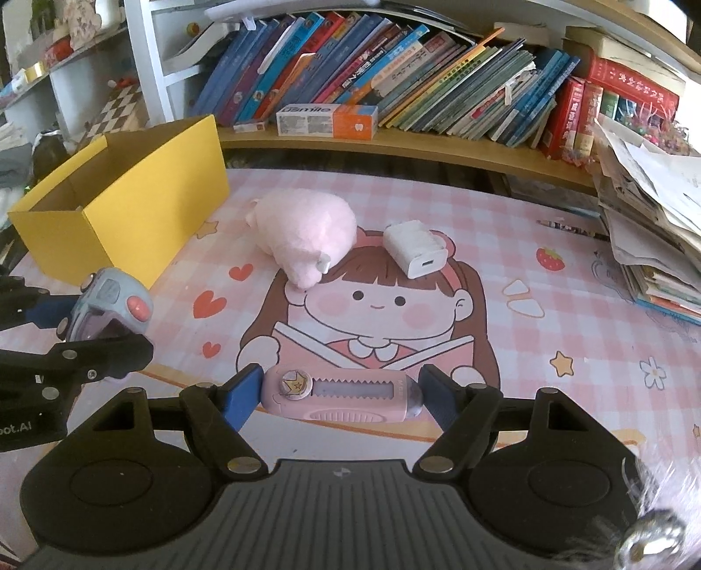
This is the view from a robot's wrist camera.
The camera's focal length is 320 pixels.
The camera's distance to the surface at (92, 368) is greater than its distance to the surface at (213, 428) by 1.2 inches.
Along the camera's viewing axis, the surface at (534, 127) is 15.5 inches out.
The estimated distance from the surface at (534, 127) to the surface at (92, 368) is 22.5 inches.
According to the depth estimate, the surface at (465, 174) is 23.2 inches from the camera.
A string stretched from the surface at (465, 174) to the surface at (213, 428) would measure 25.5 inches.
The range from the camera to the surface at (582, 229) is 13.6 inches.
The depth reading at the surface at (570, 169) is 15.5 inches.
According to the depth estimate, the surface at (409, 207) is 15.0 inches from the camera.
